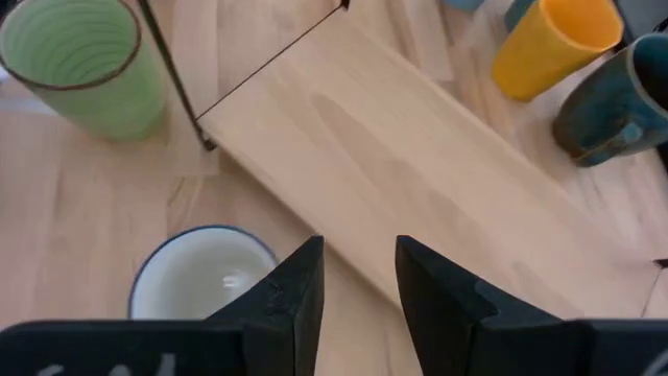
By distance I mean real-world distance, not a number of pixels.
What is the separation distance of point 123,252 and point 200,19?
0.851ft

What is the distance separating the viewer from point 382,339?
0.974 feet

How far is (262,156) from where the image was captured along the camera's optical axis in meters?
0.288

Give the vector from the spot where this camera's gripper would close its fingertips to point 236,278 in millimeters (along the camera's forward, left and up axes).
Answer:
(88, 66, -33)

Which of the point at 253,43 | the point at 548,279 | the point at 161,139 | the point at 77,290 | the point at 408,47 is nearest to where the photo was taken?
the point at 77,290

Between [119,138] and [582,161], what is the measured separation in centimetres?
43.0

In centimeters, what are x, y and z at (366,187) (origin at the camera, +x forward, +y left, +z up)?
(29.5, -3.1, 0.2)

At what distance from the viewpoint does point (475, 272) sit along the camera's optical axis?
0.939ft

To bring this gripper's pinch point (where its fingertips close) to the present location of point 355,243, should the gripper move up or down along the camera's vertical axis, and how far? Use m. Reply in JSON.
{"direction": "down", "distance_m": 0.026}

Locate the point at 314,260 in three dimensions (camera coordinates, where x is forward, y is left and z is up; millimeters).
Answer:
(85, 4, -18)

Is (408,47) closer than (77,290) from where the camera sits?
No

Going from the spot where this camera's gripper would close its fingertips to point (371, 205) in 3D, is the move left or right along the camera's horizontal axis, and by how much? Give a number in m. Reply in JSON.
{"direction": "right", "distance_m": 0.023}

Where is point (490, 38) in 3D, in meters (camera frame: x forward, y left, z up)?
(0.437, -0.207, 0.198)

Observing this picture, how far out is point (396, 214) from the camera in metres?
0.291

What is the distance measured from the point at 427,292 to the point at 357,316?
238 mm

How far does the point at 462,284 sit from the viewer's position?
0.234 ft

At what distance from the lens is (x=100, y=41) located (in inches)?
10.41

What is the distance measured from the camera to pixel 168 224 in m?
0.298

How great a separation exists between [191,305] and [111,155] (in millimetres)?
200

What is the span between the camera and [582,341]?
0.121ft

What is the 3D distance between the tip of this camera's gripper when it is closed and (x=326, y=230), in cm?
16.9

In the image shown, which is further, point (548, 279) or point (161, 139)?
point (161, 139)

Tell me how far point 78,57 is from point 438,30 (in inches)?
15.17

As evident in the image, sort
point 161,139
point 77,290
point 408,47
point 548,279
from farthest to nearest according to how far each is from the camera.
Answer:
point 408,47 > point 161,139 > point 548,279 > point 77,290

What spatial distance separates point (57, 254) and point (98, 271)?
0.036 meters

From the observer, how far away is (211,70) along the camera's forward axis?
35.4cm
